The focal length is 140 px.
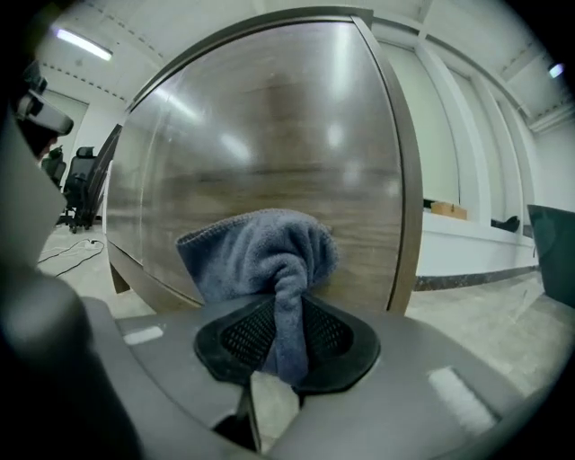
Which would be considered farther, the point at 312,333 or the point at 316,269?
the point at 316,269

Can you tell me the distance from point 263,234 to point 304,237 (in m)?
0.032

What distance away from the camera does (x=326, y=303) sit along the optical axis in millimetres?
83

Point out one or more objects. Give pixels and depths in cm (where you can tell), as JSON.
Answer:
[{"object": "blue cloth", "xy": [256, 252], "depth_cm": 10.3}, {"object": "locker door", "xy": [269, 127]}]

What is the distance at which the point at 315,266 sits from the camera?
112 millimetres

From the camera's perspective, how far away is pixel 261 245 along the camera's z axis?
0.338 ft

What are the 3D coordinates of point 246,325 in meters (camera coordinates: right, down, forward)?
(-0.027, 0.059, 0.068)

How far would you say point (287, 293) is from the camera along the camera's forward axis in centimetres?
9.4

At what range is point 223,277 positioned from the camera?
4.25 inches

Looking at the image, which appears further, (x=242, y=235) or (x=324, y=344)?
(x=242, y=235)

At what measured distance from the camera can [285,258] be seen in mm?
101

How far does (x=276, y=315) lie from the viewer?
0.094 meters

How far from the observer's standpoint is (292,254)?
0.342ft

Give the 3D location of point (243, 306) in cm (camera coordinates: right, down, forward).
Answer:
(-3.2, 5.3, 7.9)

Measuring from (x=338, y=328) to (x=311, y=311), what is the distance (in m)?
0.027

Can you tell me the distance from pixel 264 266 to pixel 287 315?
43mm

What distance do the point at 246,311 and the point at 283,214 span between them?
0.075 metres
